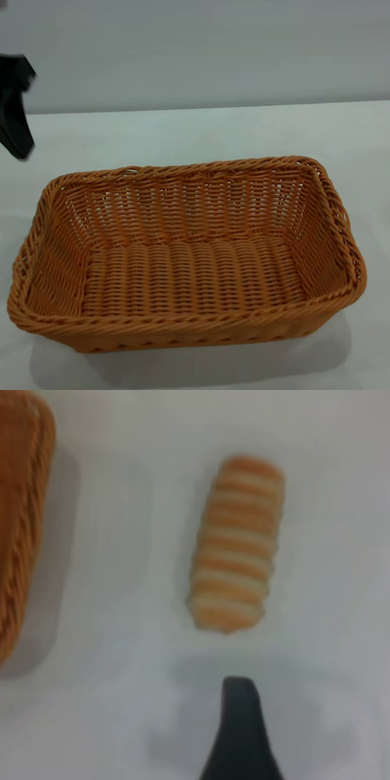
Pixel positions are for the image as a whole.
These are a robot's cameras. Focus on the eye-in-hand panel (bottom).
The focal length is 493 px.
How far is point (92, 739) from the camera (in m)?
0.378
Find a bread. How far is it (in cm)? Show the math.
Location: (238, 545)
Endpoints: (221, 631), (251, 456)
Size in the image = √((251 - 221)² + (631 - 456)²) = 178 px
True size ≈ 14.3 cm
Distance from the camera = focal length · true size / size in the image = 493 · 14.3 / 178 = 39.6 cm
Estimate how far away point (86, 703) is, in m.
0.384
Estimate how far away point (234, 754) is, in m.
0.089
